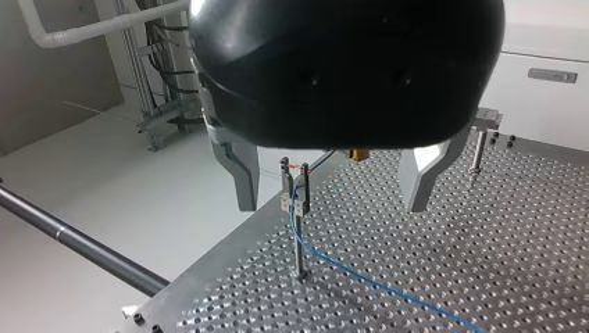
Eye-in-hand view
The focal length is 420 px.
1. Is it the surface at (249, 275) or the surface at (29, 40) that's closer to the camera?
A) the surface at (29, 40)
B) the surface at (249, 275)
B)
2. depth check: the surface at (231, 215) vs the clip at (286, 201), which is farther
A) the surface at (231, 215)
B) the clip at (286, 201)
A)
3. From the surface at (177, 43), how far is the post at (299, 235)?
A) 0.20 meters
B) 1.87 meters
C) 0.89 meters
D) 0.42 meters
B)
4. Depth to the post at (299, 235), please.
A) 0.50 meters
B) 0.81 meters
A)
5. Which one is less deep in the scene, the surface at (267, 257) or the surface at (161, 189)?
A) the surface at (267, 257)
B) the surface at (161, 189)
A)
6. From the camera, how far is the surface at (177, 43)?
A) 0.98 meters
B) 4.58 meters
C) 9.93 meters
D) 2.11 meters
D)
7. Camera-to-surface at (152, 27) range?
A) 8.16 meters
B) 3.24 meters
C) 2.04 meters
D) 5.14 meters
C)
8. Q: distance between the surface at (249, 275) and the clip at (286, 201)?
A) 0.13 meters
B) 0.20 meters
A)
